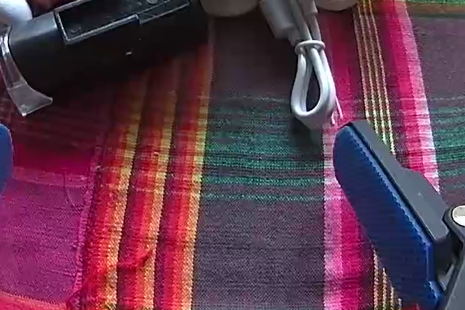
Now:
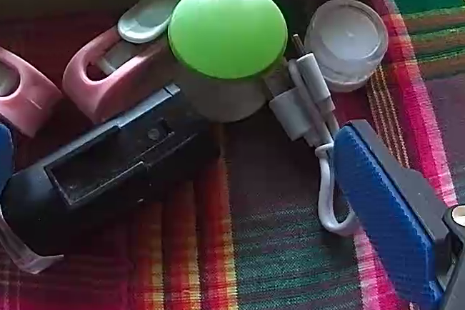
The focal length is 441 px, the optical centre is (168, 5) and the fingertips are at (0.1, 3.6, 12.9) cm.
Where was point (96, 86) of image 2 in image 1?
out of view
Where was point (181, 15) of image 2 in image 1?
out of view
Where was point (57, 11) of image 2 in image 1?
out of view
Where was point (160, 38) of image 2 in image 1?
out of view
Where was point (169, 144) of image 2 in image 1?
[163, 8]
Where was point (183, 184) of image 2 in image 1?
[171, 60]
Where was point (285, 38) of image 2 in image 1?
out of view
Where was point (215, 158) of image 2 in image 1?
[203, 44]
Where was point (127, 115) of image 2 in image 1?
out of view
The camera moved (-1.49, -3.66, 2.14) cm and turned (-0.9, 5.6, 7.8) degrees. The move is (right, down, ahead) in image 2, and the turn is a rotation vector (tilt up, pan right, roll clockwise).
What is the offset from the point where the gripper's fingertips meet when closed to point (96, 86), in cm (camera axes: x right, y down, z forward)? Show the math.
Same point in image 1: out of view, so can't triangulate
Depth ~ 12.0 cm
Right of the camera = (x - centre x) * depth / focal length = (96 - 168) * 12.0 / 441 = -2.0 cm
Down from the camera = (y - centre y) * depth / focal length = (86 - 5) * 12.0 / 441 = 2.2 cm
From the fingertips = (right, down, depth) - fingertips = (-2.0, 2.2, 12.0) - (0.1, 3.6, 12.9) = (-2.1, -1.4, -0.9) cm
Between the fingers? maybe
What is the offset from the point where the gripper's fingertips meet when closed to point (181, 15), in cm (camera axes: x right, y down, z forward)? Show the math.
Same point in image 1: out of view, so can't triangulate
Depth ~ 12.3 cm
Right of the camera = (x - centre x) * depth / focal length = (181 - 168) * 12.3 / 441 = 0.4 cm
Down from the camera = (y - centre y) * depth / focal length = (15 - 5) * 12.3 / 441 = 0.3 cm
From the fingertips = (right, down, depth) - fingertips = (0.4, 0.3, 12.3) - (0.1, 3.6, 12.9) = (0.3, -3.3, -0.6) cm
Between the fingers? no
